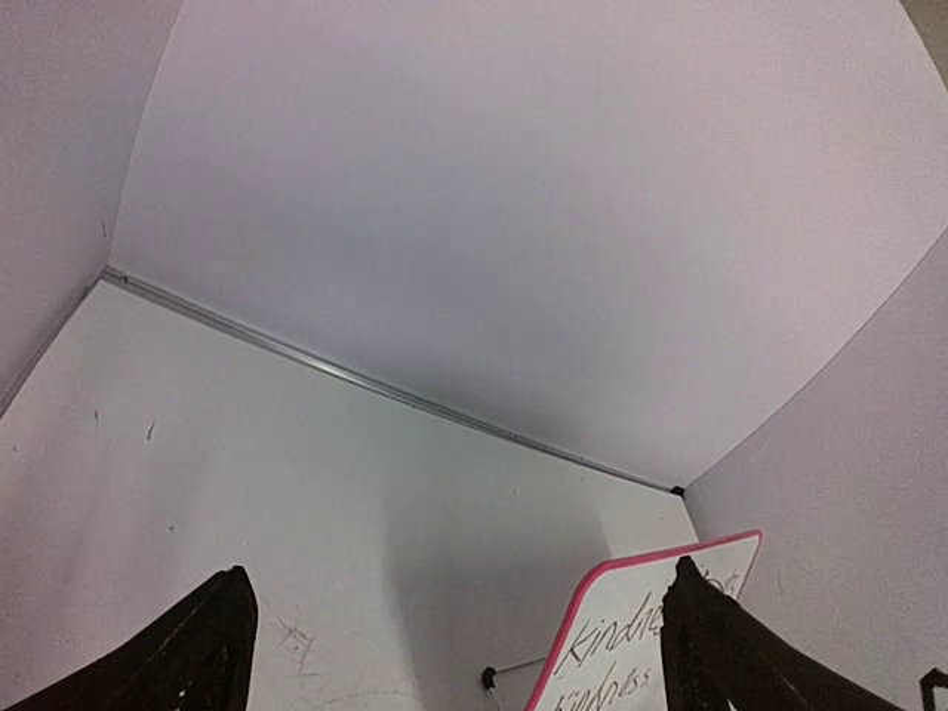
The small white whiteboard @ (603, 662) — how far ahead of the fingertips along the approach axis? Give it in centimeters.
Around 13.5 cm.
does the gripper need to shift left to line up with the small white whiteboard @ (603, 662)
No.
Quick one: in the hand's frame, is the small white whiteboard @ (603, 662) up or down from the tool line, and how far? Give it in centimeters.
Down by 28.7 cm.
